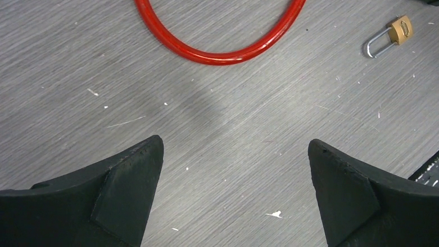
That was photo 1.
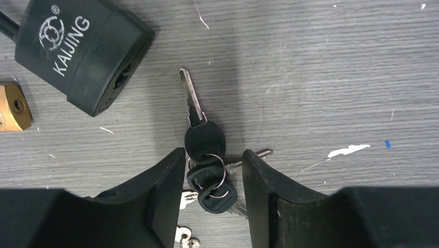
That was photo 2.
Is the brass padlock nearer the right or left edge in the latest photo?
Left

